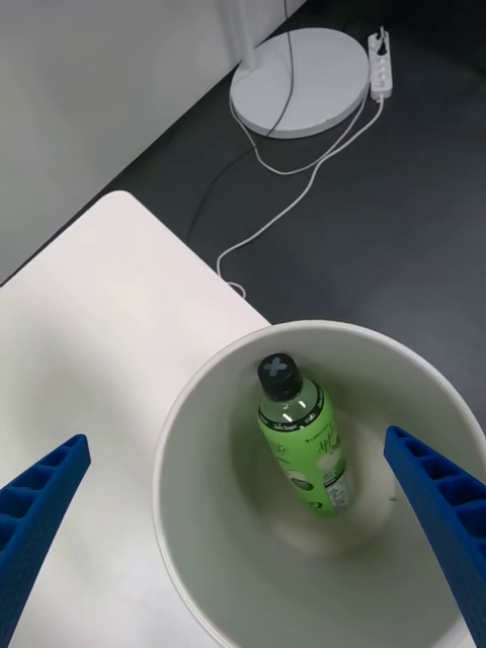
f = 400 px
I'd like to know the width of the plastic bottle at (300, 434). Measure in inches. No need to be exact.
The breadth of the plastic bottle at (300, 434) is about 2 in.
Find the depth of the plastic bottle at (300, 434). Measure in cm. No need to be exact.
From where the picture was taken, the plastic bottle at (300, 434) is about 31 cm away.
